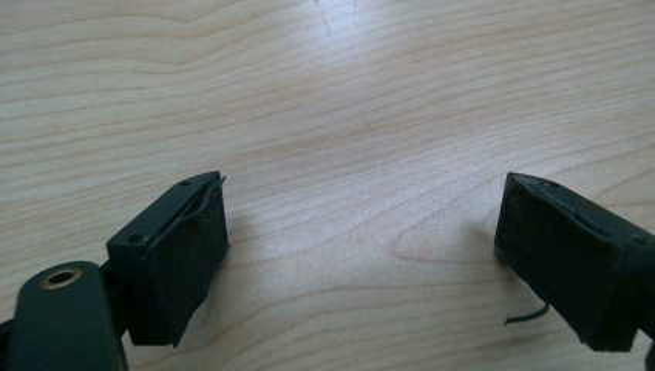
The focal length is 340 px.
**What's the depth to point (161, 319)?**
approx. 6.5 cm

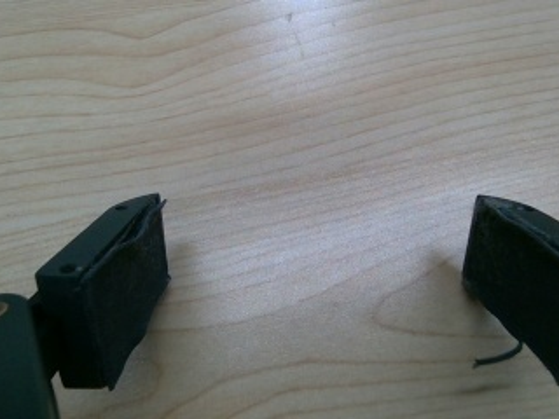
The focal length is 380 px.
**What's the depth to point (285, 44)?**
approx. 14.4 cm

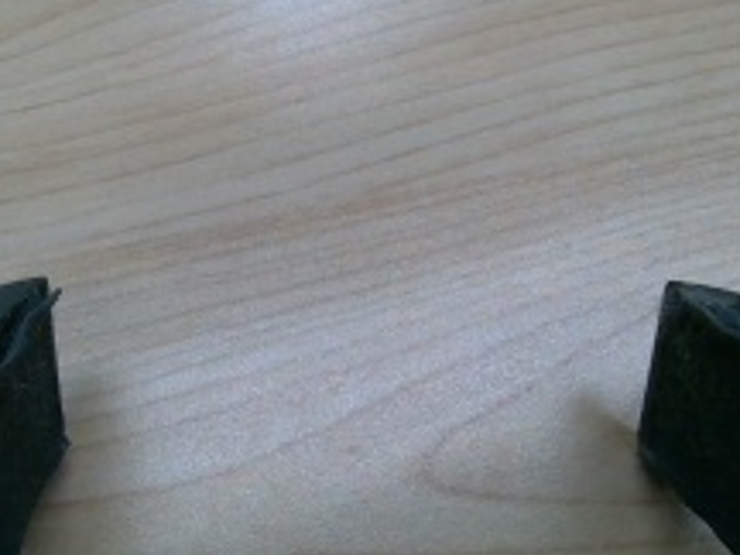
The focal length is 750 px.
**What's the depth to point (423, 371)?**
approx. 11.1 cm

